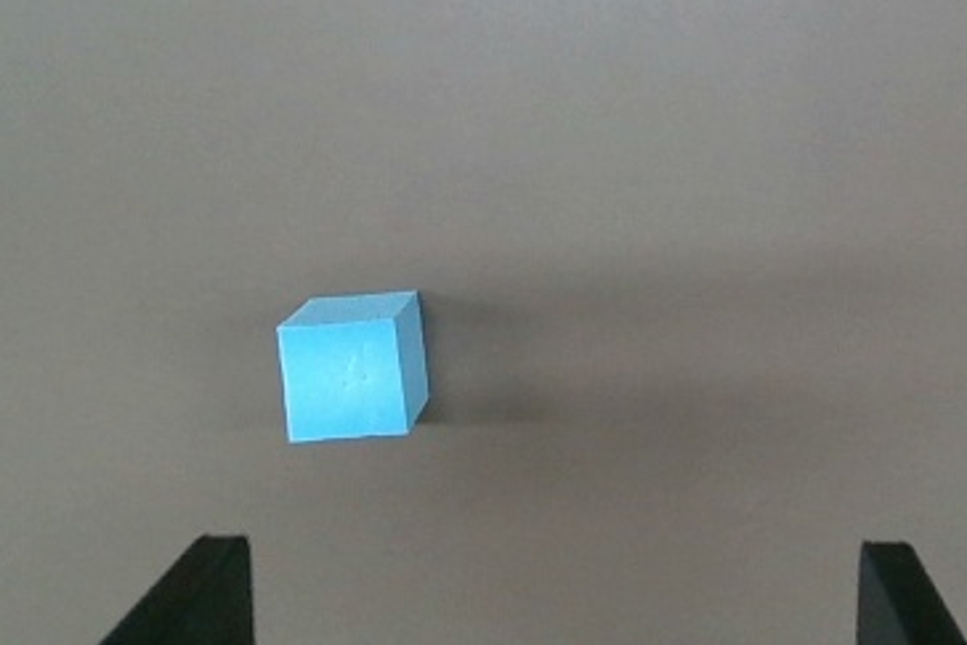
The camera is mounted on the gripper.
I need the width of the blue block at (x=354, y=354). About 72 millimeters, judging by the image.
